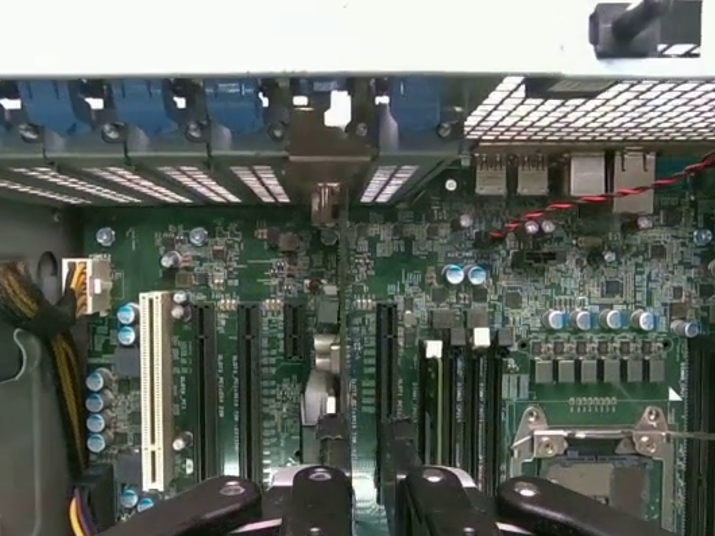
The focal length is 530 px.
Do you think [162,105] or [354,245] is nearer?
[162,105]

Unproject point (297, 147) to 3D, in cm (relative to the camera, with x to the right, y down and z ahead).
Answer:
(-1.5, -2.9, 12.9)

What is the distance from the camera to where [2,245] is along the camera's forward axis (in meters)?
0.186

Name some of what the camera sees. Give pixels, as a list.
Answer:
- gpu [325,393]

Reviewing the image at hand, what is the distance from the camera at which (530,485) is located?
105 mm

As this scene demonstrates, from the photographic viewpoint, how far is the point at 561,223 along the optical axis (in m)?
0.245

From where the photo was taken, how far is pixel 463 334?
22.6 centimetres

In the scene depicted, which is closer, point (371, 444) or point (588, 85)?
point (588, 85)

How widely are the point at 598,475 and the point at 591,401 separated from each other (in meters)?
0.034

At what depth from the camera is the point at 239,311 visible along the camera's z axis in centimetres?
23.3

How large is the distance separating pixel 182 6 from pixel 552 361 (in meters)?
0.213

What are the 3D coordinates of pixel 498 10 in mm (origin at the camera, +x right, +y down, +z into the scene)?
(24, -44, 91)

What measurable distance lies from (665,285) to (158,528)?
24.1 cm

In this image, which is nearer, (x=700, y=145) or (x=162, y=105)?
(x=162, y=105)

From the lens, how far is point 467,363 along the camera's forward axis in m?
0.237

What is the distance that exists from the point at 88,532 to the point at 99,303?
0.299 ft

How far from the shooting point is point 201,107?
12.8cm

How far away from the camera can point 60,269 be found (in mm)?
223
